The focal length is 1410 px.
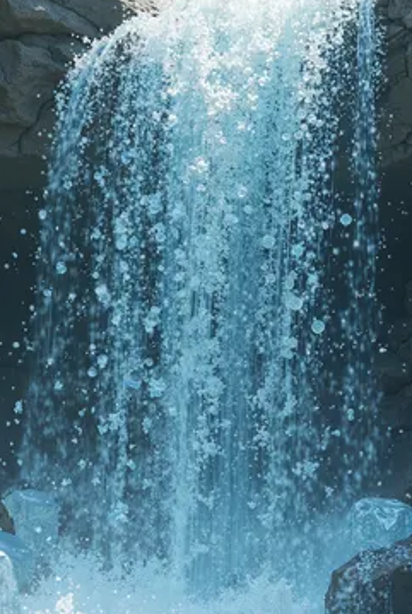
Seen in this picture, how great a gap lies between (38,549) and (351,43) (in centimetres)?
686

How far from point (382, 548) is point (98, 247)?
595 centimetres

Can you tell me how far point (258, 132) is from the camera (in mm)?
16602

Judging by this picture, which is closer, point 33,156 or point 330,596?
point 330,596

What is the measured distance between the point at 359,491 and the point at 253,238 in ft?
11.0

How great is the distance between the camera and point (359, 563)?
13.1 m

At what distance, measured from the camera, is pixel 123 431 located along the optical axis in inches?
688

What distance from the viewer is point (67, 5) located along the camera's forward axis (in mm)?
16563

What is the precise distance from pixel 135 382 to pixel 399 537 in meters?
3.88

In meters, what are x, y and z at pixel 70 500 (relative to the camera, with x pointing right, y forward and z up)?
(-1.70, 17.53, -2.42)

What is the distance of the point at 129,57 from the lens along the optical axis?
1667cm

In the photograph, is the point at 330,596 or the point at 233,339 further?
the point at 233,339

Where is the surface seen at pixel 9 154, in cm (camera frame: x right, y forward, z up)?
(-237, 1700, 183)

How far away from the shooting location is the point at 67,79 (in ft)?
54.0

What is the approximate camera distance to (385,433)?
1742 cm

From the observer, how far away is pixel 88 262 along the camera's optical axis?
18.1 metres

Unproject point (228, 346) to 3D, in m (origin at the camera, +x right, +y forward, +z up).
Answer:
(0.26, 16.75, -0.47)

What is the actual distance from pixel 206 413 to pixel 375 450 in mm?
2253

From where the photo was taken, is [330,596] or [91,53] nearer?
[330,596]

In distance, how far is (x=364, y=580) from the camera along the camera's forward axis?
41.9 ft

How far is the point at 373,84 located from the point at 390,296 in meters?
3.71
